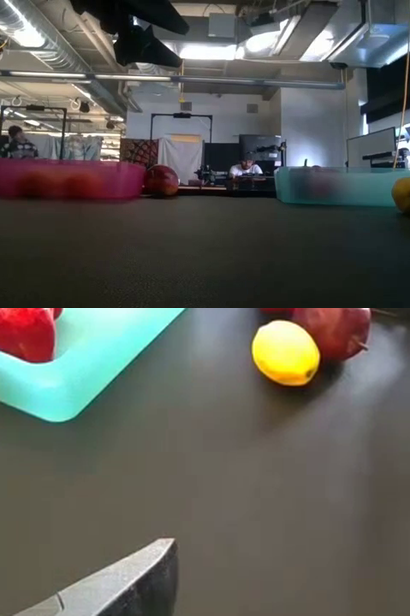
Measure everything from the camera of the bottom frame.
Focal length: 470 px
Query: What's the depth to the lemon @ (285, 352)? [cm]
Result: 41.0 cm
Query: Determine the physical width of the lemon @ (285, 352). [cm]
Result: 6.0 cm
